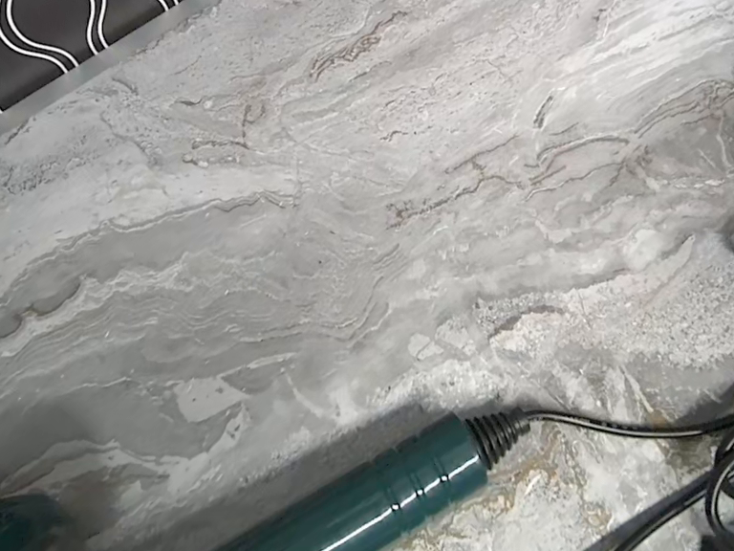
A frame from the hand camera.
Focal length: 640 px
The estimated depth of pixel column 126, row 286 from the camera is 14.0 inches.
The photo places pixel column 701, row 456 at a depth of 11.3 inches.
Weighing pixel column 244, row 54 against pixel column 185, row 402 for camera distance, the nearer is pixel column 185, row 402.
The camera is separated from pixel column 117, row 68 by 16.3 inches.
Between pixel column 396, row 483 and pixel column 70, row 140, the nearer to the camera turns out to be pixel column 396, row 483.
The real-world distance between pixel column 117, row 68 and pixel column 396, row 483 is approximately 12.0 inches.
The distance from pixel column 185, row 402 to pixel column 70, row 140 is 7.0 inches.
